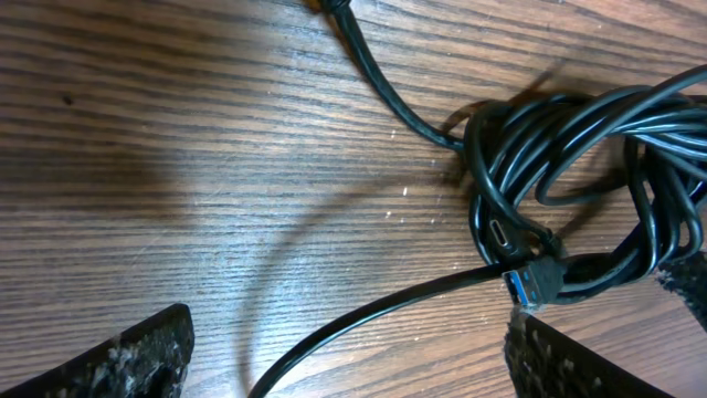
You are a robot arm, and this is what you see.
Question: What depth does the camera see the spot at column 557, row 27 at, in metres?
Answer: 0.123 m

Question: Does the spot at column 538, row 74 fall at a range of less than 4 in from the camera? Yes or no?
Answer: no

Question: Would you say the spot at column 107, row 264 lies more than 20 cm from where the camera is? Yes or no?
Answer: no

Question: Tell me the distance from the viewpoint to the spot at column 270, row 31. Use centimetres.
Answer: 9.7 cm

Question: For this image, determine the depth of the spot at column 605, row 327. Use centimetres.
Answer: 22.3 cm

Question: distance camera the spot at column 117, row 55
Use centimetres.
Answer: 8.9 cm

